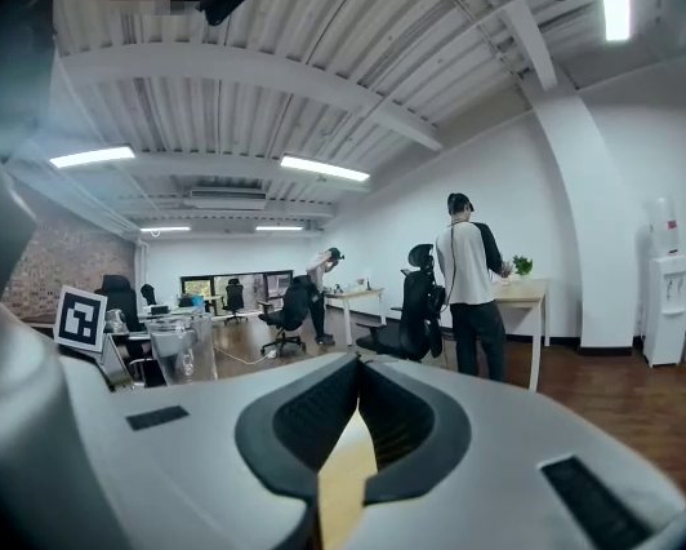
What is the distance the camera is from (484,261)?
1.101 meters

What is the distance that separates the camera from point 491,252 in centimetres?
107.6

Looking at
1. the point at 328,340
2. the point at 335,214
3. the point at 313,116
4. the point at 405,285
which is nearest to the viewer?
the point at 405,285

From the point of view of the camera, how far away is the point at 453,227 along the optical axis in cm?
121.7

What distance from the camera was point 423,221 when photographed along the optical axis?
279.4 cm

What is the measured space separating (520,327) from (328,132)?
351.2 centimetres

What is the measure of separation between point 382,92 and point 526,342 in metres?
3.337

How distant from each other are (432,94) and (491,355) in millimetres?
2672

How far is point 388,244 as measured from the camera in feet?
11.597

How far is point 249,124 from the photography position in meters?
1.910

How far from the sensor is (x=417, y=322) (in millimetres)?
1363

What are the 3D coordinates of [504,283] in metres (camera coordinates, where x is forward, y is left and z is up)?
(1.625, -1.644, -0.116)

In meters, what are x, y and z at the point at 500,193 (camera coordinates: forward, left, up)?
(1.754, -1.850, 0.939)

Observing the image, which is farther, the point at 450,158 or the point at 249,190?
the point at 249,190

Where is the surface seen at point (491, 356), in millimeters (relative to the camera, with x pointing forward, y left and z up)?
(1073, -994, -579)

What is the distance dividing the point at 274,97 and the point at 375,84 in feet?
3.587

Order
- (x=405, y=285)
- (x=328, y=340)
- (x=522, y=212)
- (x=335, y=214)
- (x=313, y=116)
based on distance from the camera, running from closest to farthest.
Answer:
(x=405, y=285), (x=522, y=212), (x=313, y=116), (x=328, y=340), (x=335, y=214)

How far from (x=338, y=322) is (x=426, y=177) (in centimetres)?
334.2

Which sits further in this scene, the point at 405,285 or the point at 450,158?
the point at 450,158

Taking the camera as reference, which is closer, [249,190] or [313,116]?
[313,116]

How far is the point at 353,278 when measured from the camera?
4659 millimetres

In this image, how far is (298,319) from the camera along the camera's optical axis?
2.579 meters

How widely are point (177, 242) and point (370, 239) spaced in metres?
5.042
